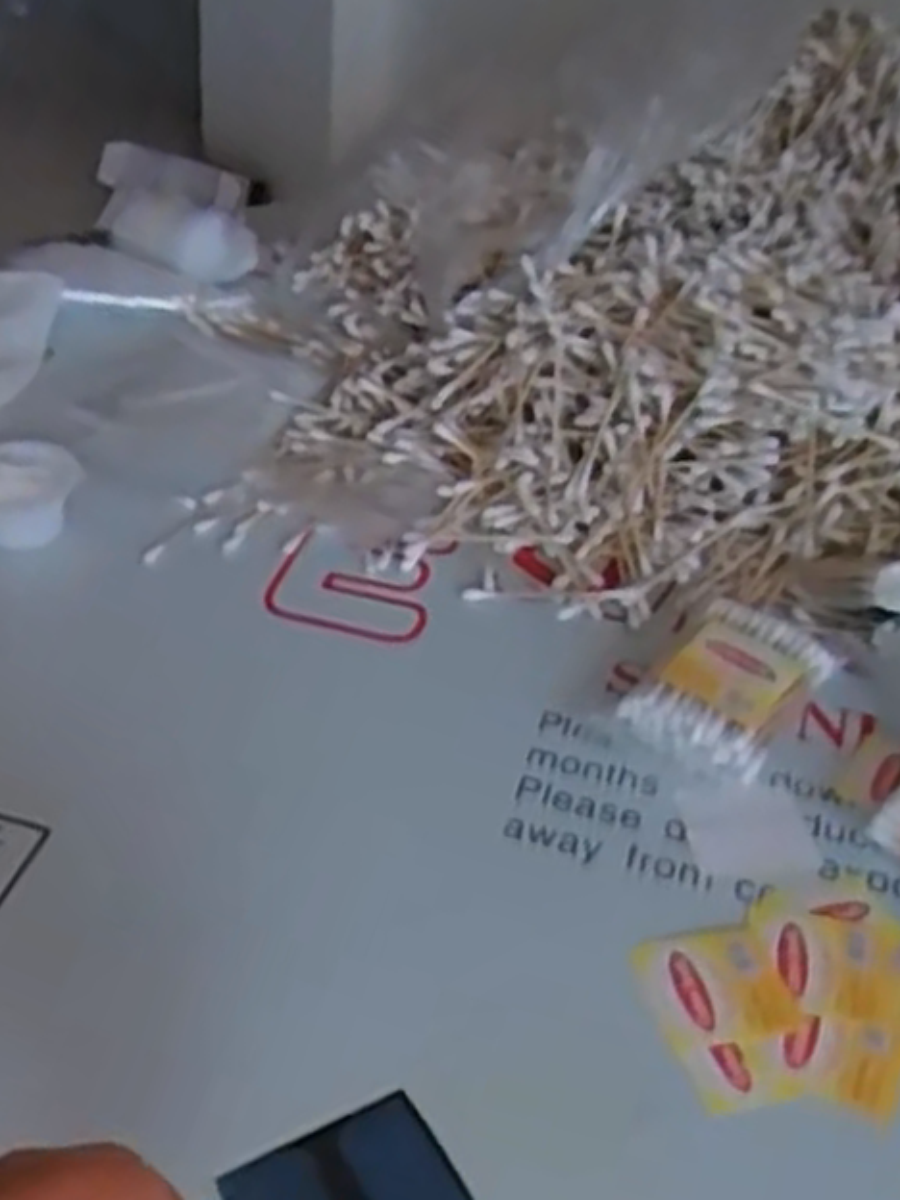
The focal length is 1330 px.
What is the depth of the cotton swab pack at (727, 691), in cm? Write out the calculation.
Edge pixels: (783, 617), (676, 758)
Real size: about 6.7 cm
Apparent size = sqrt((783 - 676)^2 + (758 - 617)^2) = 177 px
Depth = focal length * real size / apparent size = 1330 * 6.7 / 177 = 50.3 cm
